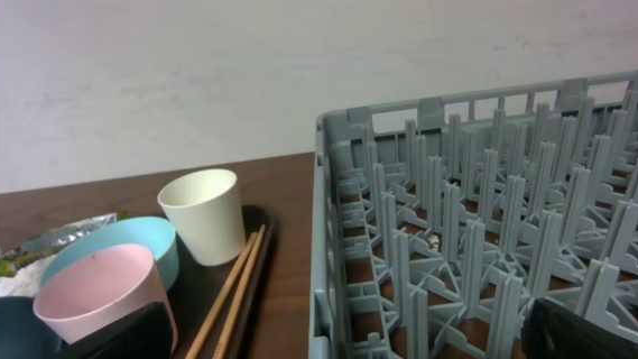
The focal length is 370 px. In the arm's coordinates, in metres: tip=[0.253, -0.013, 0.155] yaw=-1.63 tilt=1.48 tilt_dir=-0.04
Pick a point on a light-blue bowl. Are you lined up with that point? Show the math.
Light-blue bowl: pixel (149, 231)
Going straight down, the gripper lands: below the picture
Gap right in the picture ≈ -0.227 m
Gap up in the picture ≈ 0.253 m
Picture right, in the arm's axes = (cos(yaw), sin(yaw)) = (cos(-1.63), sin(-1.63)) = (-0.059, -0.998)
Picture up, in the arm's axes = (-sin(yaw), cos(yaw)) = (0.998, -0.059)
Move = gap right × picture right + gap up × picture up = -0.227 × (-0.059, -0.998) + 0.253 × (0.998, -0.059) = (0.266, 0.212) m
New position = tip + move = (0.253, -0.013) + (0.266, 0.212) = (0.519, 0.199) m
Length of the move = √(0.266² + 0.212²) = 0.340 m
Lined up (within 0.02 m)? 0.340 ≥ 0.02, so no
